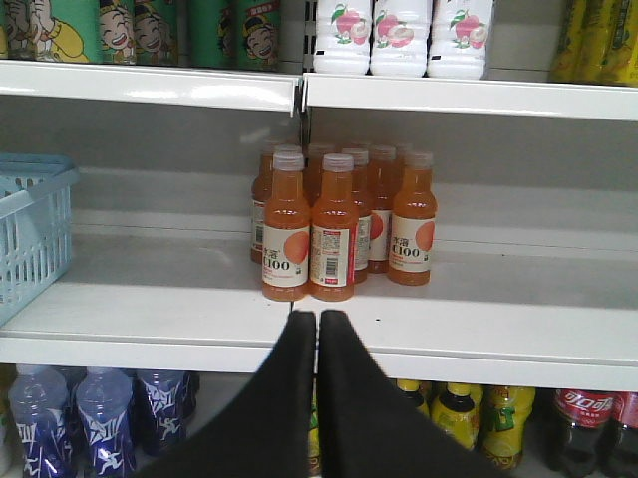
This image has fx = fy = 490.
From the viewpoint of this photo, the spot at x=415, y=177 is 0.704 metres away.
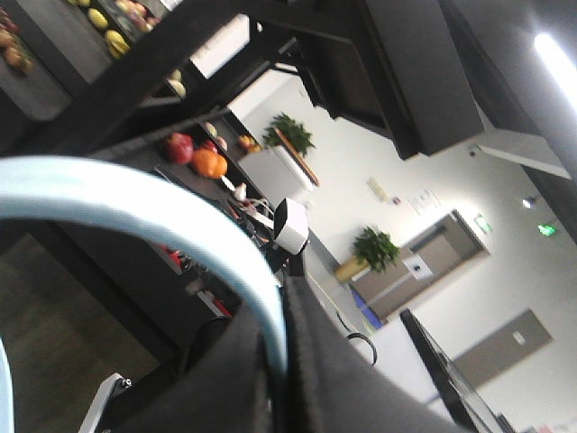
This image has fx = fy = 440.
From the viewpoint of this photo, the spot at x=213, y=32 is 0.767 metres away.
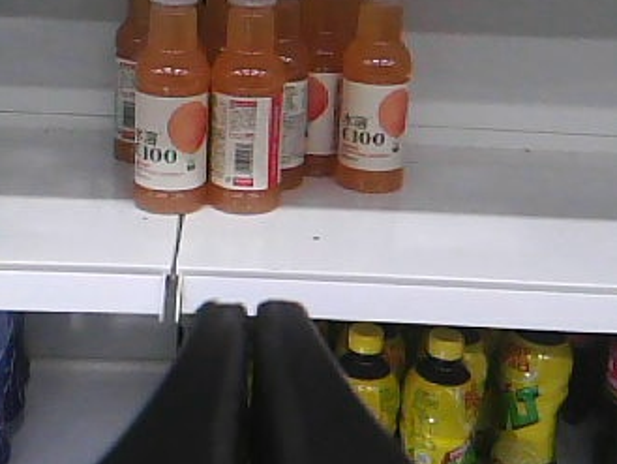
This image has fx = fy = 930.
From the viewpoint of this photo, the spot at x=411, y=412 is 0.836 metres away.
